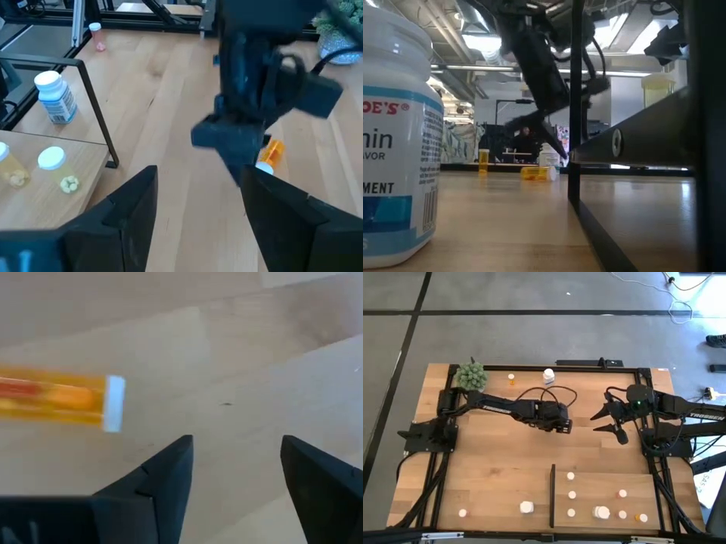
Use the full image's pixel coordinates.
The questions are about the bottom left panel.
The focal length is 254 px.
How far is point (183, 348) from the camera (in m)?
0.143
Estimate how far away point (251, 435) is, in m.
0.171
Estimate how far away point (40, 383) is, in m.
0.109
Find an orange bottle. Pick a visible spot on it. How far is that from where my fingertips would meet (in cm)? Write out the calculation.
Where the fingertips would meet: pixel (236, 449), depth ≈ 11.0 cm
Orange bottle: pixel (39, 399), depth ≈ 10.9 cm
Forward = object depth − fingertip depth = 10.9 − 11.0 = -0.1 cm
Right of the fingertips ≈ -8.6 cm
Down from the fingertips ≈ -2.1 cm
Distance = √(forward² + right² + down²) = √((-0.1)² + (-8.6)² + (-2.1)²) = 8.9 cm
